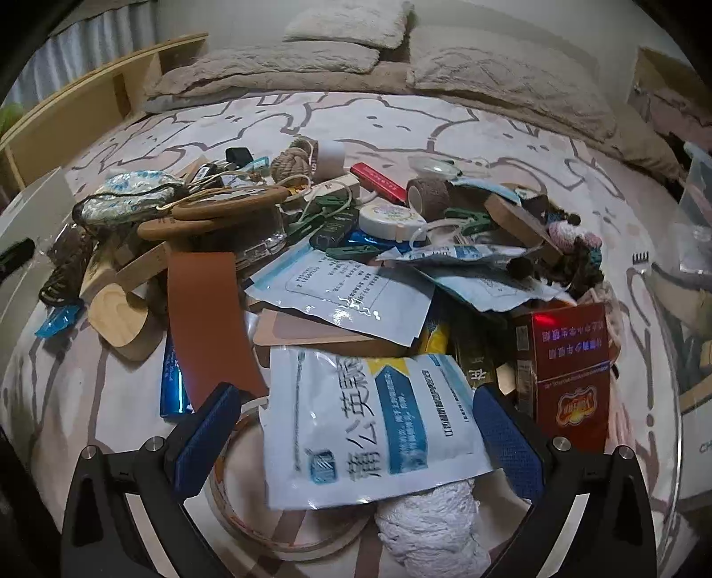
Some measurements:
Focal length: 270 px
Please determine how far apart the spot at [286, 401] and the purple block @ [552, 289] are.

purple block not visible

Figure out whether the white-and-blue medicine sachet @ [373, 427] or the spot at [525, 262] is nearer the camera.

the white-and-blue medicine sachet @ [373, 427]

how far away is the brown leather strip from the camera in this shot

140 millimeters

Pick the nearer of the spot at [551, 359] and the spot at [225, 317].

the spot at [551, 359]

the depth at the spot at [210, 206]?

155 millimeters

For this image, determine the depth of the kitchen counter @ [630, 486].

no kitchen counter visible

